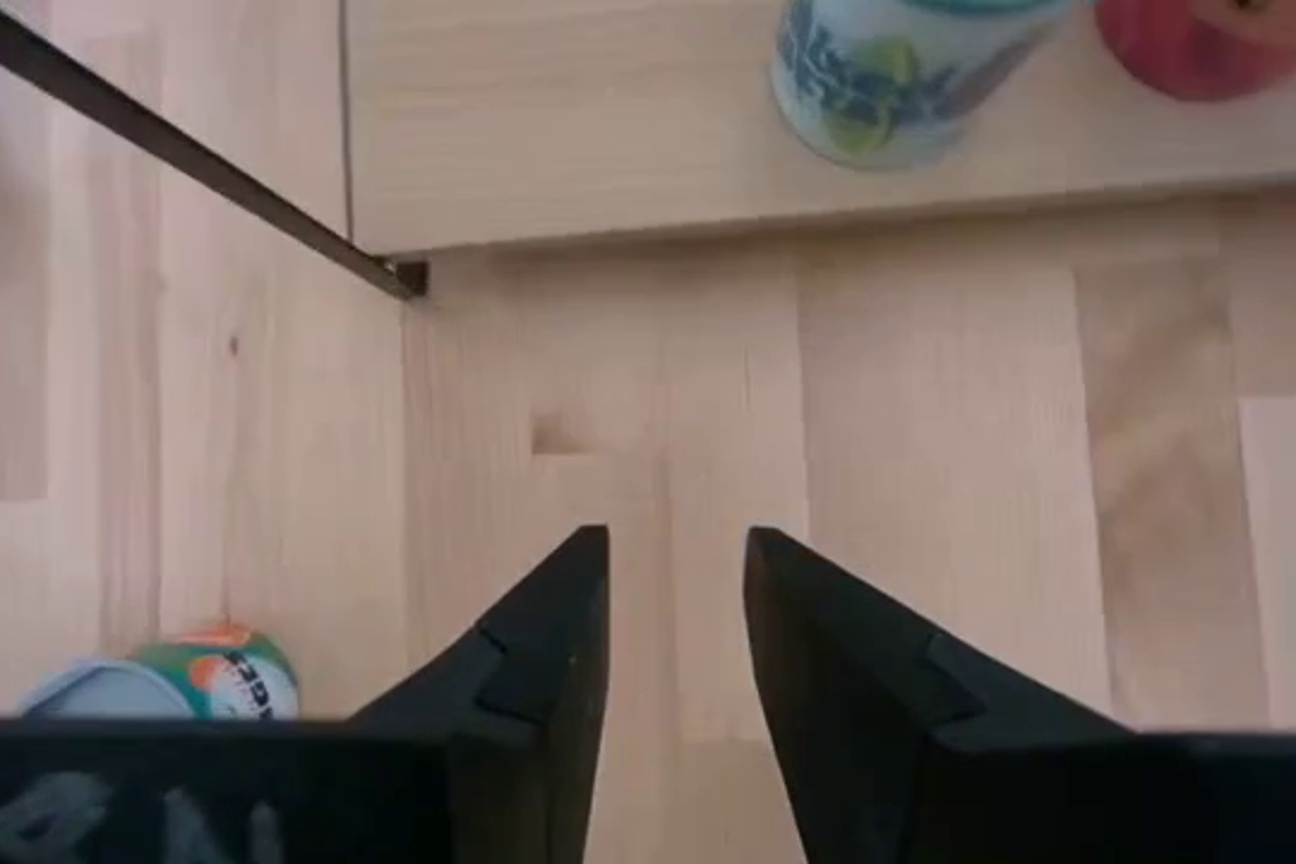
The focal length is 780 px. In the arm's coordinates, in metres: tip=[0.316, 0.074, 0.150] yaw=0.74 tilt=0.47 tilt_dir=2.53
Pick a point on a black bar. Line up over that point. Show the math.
Black bar: at (6, 49)
Going straight down, the gripper lands at: (686, 537)
Offset right in the picture ≈ -0.100 m
Offset up in the picture ≈ 0.076 m
Picture right, in the arm's axes = (cos(yaw), sin(yaw)) = (cos(0.74), sin(0.74)) = (0.738, 0.674)
Picture up, in the arm's axes = (-sin(yaw), cos(yaw)) = (-0.674, 0.738)
Move = offset right · picture right + offset up · picture up = -0.100 · (0.738, 0.674) + 0.076 · (-0.674, 0.738) = (-0.125, -0.011) m
Goal = tip + move = (0.316, 0.074) + (-0.125, -0.011) = (0.191, 0.063) m
Distance to move = √((-0.125)² + (-0.011)²) = 0.125 m
Already lined up (within 0.02 m)? 0.125 ≥ 0.02, so no
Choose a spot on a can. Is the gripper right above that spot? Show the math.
Can: at (202, 675)
Going straight down, the gripper lands at: (686, 537)
Offset right in the picture ≈ -0.145 m
Offset up in the picture ≈ -0.042 m
Picture right, in the arm's axes = (cos(yaw), sin(yaw)) = (cos(0.74), sin(0.74)) = (0.738, 0.674)
Picture up, in the arm's axes = (-sin(yaw), cos(yaw)) = (-0.674, 0.738)
Move = offset right · picture right + offset up · picture up = -0.145 · (0.738, 0.674) + (-0.042) · (-0.674, 0.738) = (-0.079, -0.129) m
Goal = tip + move = (0.316, 0.074) + (-0.079, -0.129) = (0.237, -0.055) m
Distance to move = √((-0.079)² + (-0.129)²) = 0.151 m
Lined up (within 0.02 m)? 0.151 ≥ 0.02, so no
